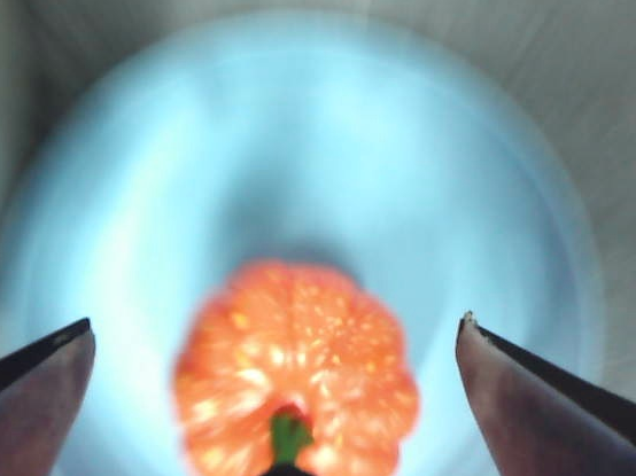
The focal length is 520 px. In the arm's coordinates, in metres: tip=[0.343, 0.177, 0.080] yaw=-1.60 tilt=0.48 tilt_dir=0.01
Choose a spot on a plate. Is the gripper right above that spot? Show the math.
Plate: at (293, 130)
Going straight down, the gripper lands at: (277, 329)
Error right in the picture ≈ 0.004 m
Error up in the picture ≈ 0.072 m
Picture right, in the arm's axes = (cos(yaw), sin(yaw)) = (cos(-1.60), sin(-1.60)) = (-0.029, -1.000)
Picture up, in the arm's axes = (-sin(yaw), cos(yaw)) = (1.000, -0.029)
Move = error right × picture right + error up × picture up = 0.004 × (-0.029, -1.000) + 0.072 × (1.000, -0.029) = (0.072, -0.006) m
Target = tip + move = (0.343, 0.177) + (0.072, -0.006) = (0.415, 0.171) m
Length of the move = √(0.072² + (-0.006)²) = 0.072 m
Lined up (within 0.02 m)? 0.072 ≥ 0.02, so no
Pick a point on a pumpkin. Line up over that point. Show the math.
Pumpkin: at (297, 383)
Going straight down, the gripper lands at: (277, 329)
Error right in the picture ≈ 0.005 m
Error up in the picture ≈ -0.015 m
Picture right, in the arm's axes = (cos(yaw), sin(yaw)) = (cos(-1.60), sin(-1.60)) = (-0.029, -1.000)
Picture up, in the arm's axes = (-sin(yaw), cos(yaw)) = (1.000, -0.029)
Move = error right × picture right + error up × picture up = 0.005 × (-0.029, -1.000) + (-0.015) × (1.000, -0.029) = (-0.015, -0.005) m
Target = tip + move = (0.343, 0.177) + (-0.015, -0.005) = (0.328, 0.172) m
Length of the move = √((-0.015)² + (-0.005)²) = 0.016 m
Already lined up (within 0.02 m)? 0.016 < 0.02, so yes
